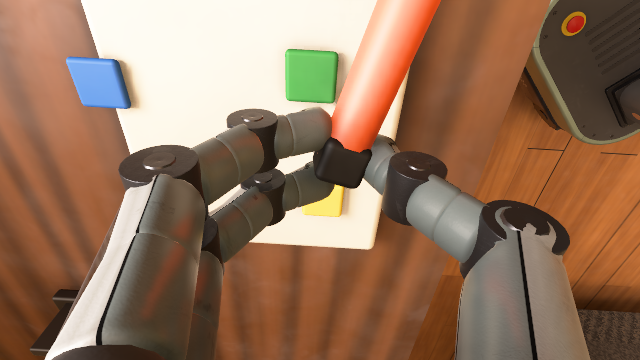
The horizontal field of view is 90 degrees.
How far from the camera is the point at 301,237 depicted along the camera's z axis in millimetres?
228

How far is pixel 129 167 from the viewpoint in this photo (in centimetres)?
7.4

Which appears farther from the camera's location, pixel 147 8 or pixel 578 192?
pixel 578 192

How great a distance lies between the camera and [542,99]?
87.7cm

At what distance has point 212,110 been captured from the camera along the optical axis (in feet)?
0.579

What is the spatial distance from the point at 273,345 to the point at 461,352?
327 mm

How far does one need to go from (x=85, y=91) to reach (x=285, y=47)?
108 mm

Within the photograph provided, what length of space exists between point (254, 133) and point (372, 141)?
1.63 inches

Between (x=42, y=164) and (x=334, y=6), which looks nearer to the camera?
(x=334, y=6)

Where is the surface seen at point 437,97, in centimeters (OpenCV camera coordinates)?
(6.8, -4.8, 18.6)

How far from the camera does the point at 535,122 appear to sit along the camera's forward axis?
1.085 metres

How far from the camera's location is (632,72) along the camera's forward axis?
0.746m

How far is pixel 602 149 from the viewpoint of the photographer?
1133 millimetres

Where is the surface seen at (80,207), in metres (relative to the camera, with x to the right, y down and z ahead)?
(-0.181, 0.021, 0.243)

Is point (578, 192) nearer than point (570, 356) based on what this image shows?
No

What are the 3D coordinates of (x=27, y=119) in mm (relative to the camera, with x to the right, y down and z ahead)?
(-185, -38, 203)

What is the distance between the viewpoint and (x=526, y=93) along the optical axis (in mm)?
974

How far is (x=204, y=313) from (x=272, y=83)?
0.406 feet

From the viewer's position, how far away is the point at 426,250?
25.6cm

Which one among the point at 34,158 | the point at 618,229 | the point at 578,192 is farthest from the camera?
the point at 618,229

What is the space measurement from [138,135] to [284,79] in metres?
0.093

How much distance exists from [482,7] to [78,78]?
20.7 centimetres

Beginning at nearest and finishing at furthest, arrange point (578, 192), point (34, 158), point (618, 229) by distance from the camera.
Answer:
1. point (34, 158)
2. point (578, 192)
3. point (618, 229)
